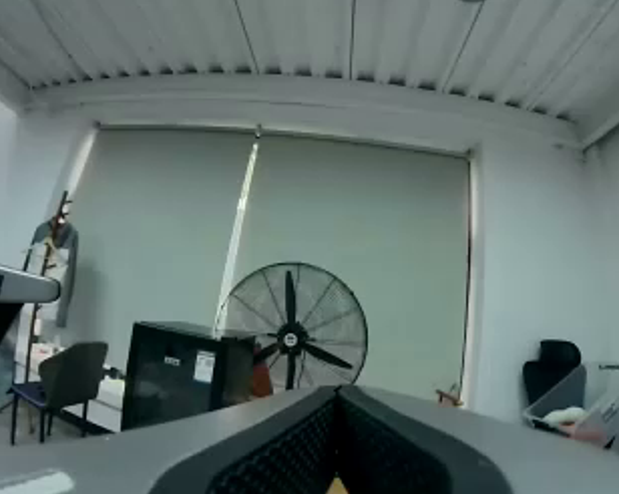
Q1. Tell me the distance between the camera and the spot at pixel x=336, y=292.
A: 1.55 meters
B: 0.67 meters
C: 0.44 meters
D: 1.02 meters
A1. A: 1.55 meters

Q2. What's the z-distance of the spot at pixel x=212, y=320 from the camera?
A: 0.35 meters
B: 1.17 meters
C: 0.64 meters
D: 2.14 meters
A2. D: 2.14 meters

Q3. Could you check which is nearer to the camera, the spot at pixel x=252, y=344 or the spot at pixel x=296, y=129?
A: the spot at pixel x=252, y=344
B: the spot at pixel x=296, y=129
A3. A: the spot at pixel x=252, y=344

